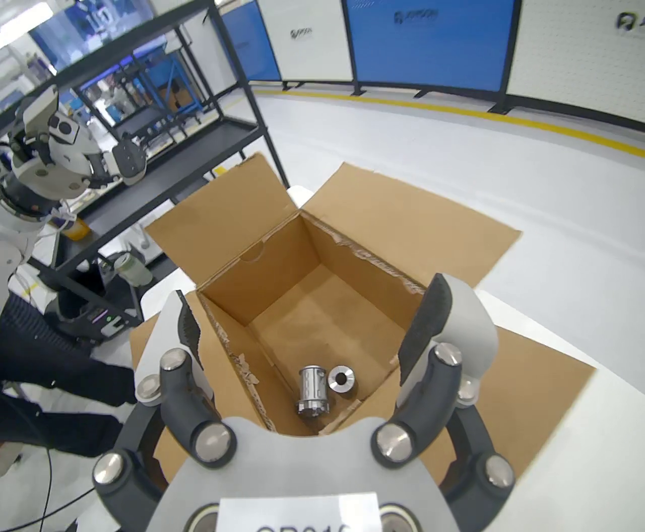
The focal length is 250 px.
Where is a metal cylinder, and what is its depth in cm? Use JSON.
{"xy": [312, 403], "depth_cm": 33.5}
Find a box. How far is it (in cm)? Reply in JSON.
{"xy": [325, 283], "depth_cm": 51.4}
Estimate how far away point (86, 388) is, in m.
0.821
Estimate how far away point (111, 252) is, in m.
1.170
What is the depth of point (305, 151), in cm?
219.9
